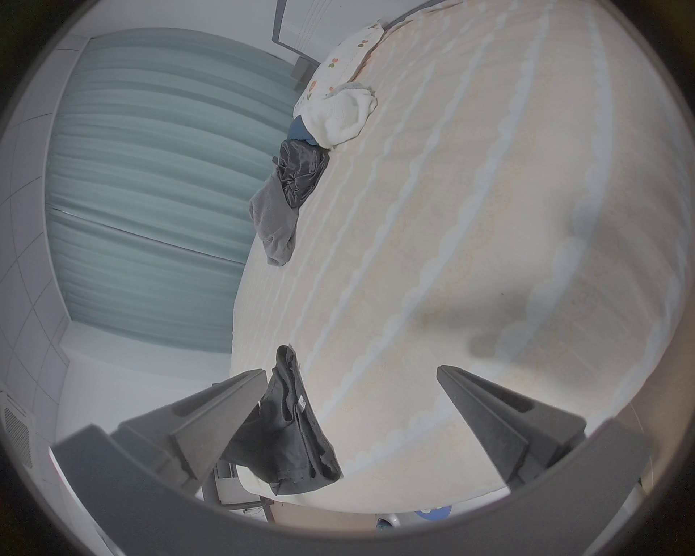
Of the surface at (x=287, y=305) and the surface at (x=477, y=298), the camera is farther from the surface at (x=287, y=305).
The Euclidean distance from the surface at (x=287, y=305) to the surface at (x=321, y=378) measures 19 centimeters.
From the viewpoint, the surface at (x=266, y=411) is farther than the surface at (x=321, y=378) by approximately 11 centimeters.
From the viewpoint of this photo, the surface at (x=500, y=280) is 9 centimeters away.
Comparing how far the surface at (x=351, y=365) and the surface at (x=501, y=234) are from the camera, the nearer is the surface at (x=501, y=234).
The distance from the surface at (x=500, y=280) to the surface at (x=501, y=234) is 3 centimeters.
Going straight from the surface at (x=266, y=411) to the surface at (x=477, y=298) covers 45 centimeters.
